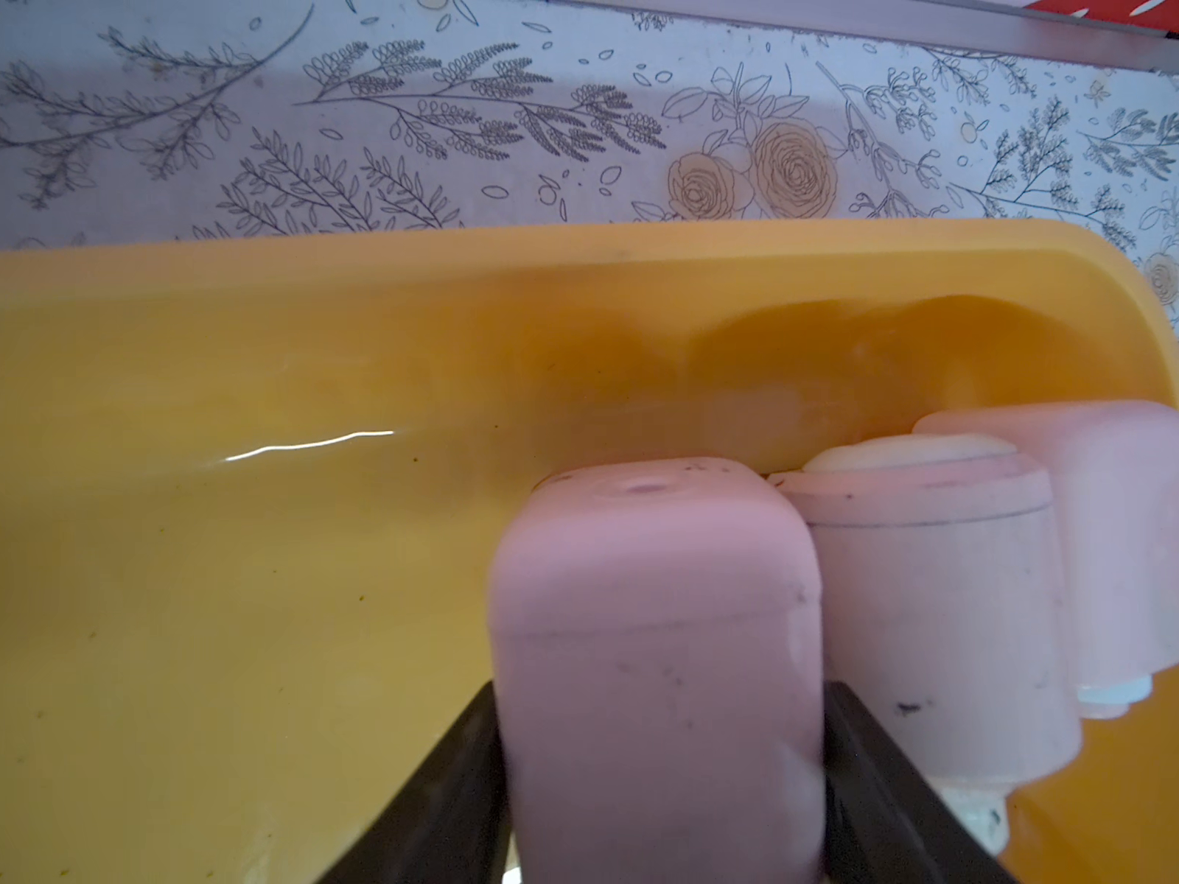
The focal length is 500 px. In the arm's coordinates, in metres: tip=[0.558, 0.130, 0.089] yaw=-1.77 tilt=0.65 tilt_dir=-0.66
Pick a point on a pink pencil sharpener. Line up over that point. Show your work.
Pink pencil sharpener: pixel (659, 611)
Spot straight below the gripper: (659, 716)
Error right in the image ≈ -0.009 m
Error up in the image ≈ 0.025 m
Image right, in the arm's axes = (cos(yaw), sin(yaw)) = (cos(-1.77), sin(-1.77)) = (-0.198, -0.980)
Image up, in the arm's axes = (-sin(yaw), cos(yaw)) = (0.980, -0.198)
Move = error right × image right + error up × image up = -0.009 × (-0.198, -0.980) + 0.025 × (0.980, -0.198) = (0.026, 0.004) m
New position = tip + move = (0.558, 0.130) + (0.026, 0.004) = (0.584, 0.134) m
Length of the move = √(0.026² + 0.004²) = 0.026 m
Already lined up (within 0.02 m)? 0.026 ≥ 0.02, so no
